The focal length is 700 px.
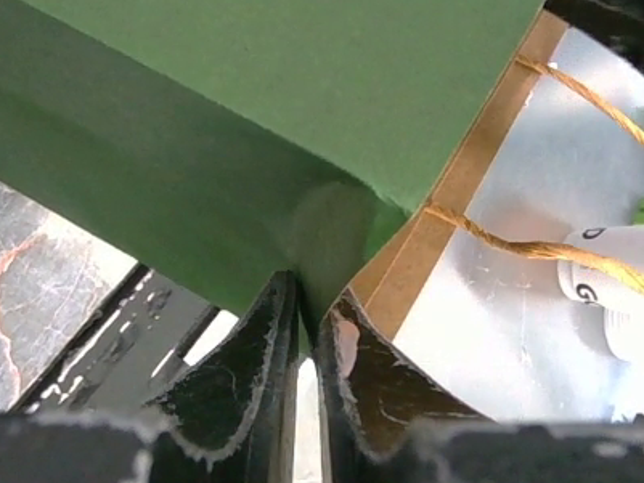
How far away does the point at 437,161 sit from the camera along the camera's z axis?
10.9 centimetres

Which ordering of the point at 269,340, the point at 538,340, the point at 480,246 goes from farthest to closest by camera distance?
1. the point at 538,340
2. the point at 480,246
3. the point at 269,340

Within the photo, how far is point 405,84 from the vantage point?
0.375ft

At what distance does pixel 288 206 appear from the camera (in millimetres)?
124

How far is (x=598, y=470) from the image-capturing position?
33mm

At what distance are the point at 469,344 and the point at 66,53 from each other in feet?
1.491

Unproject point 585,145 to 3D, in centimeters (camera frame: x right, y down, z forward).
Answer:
(24.4, -9.0, 64.0)

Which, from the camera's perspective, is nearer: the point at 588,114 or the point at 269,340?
the point at 269,340

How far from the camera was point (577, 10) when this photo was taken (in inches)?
7.34

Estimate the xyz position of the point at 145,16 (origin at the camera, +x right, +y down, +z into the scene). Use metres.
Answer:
(-0.030, -0.038, 0.116)

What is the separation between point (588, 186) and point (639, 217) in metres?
0.106

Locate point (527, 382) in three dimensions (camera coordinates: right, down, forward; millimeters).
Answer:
(171, 117, 588)

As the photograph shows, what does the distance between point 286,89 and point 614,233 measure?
0.533m

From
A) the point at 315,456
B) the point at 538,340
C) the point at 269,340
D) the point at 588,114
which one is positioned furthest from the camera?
the point at 588,114

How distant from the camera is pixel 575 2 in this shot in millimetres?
185

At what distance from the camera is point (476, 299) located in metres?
0.536

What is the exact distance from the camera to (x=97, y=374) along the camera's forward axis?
1.121 ft

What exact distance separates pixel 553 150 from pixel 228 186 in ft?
1.729

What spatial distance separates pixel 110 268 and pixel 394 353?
272mm

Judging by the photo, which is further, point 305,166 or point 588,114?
point 588,114

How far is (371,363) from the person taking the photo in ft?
0.307

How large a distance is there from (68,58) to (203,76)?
3.0 centimetres

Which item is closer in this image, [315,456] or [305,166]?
[305,166]
